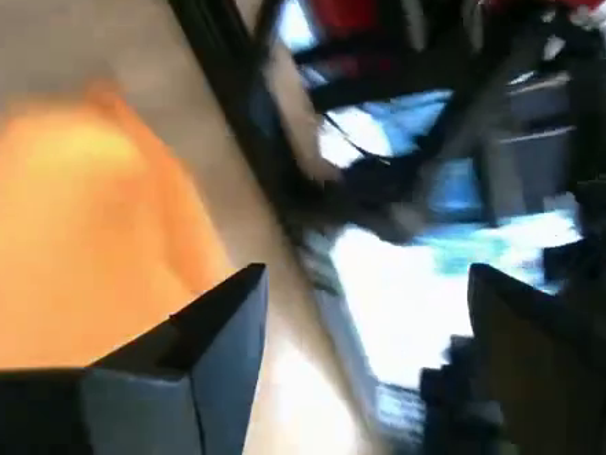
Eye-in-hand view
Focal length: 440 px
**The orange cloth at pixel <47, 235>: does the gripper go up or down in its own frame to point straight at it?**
down

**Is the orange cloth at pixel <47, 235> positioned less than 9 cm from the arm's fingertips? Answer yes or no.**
no

